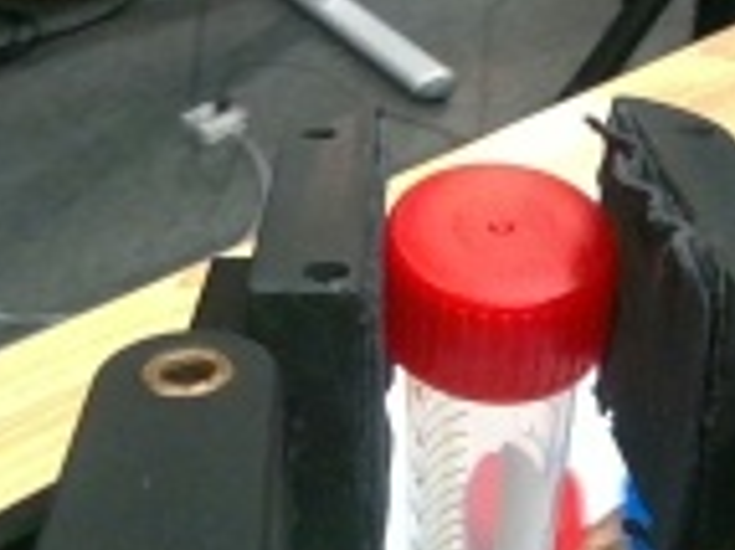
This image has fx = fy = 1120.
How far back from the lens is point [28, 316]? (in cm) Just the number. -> 135.8
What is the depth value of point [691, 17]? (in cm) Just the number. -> 176.1
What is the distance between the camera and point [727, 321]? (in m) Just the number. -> 0.073
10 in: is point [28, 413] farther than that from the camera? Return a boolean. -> true
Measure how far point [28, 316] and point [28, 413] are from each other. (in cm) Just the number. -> 99.2
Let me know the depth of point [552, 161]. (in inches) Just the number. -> 20.2
